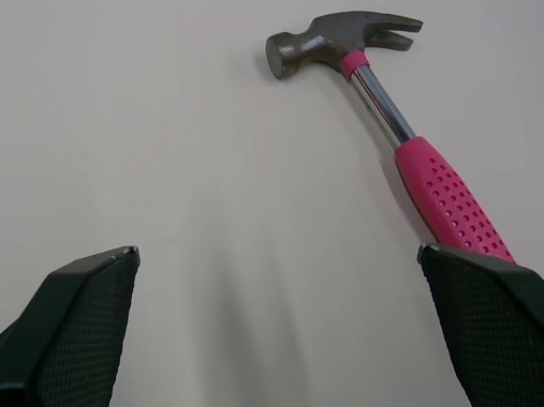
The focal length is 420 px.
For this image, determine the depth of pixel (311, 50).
20.3 cm.

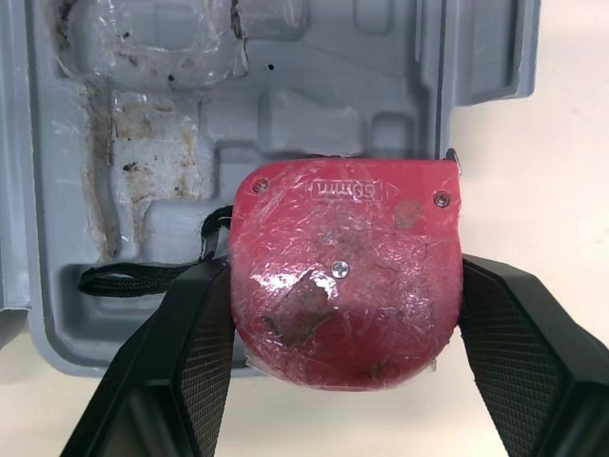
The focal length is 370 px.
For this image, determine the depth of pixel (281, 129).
11.0 cm.

